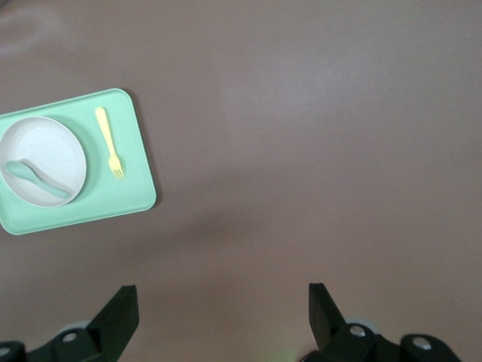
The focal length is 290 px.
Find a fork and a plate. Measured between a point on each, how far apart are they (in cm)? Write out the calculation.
Fork: pixel (114, 162), depth ≈ 63.3 cm
Plate: pixel (41, 142), depth ≈ 63.3 cm
Offset across the image ≈ 16.9 cm
Depth offset = 63.3 − 63.3 = 0.0 cm
Distance = √(offset across the image² + depth offset²) = √(16.9² + 0.0²) = 16.9 cm
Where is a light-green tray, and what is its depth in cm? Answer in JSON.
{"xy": [106, 196], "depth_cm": 65.0}
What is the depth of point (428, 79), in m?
0.567
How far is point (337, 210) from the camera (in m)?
0.626
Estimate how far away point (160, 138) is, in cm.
62.3
